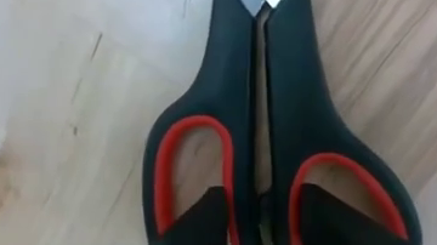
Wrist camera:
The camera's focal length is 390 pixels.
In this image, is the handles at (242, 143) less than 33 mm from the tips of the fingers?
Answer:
yes
